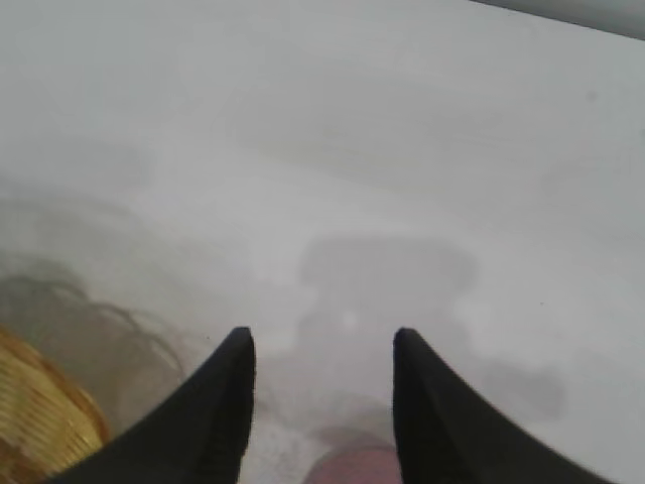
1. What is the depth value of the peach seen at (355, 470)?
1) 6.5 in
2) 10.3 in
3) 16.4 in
2) 10.3 in
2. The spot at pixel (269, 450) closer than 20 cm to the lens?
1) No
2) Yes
1) No
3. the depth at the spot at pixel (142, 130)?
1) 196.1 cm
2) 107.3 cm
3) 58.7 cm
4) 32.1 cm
4) 32.1 cm
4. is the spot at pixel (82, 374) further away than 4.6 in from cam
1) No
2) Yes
2) Yes
